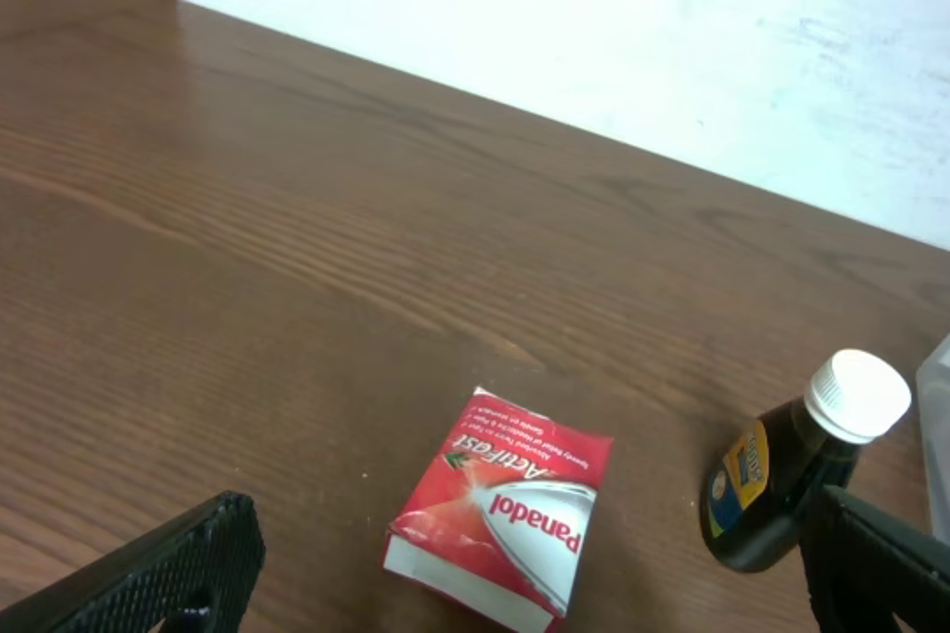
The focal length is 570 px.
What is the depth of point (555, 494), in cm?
23.2
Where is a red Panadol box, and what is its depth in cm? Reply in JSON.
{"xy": [488, 528], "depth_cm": 21.7}
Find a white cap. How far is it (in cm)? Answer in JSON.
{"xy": [859, 398], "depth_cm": 20.2}
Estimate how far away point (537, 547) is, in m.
0.215
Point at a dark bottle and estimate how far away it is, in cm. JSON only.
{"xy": [792, 456], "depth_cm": 22.3}
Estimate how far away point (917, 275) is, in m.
0.523
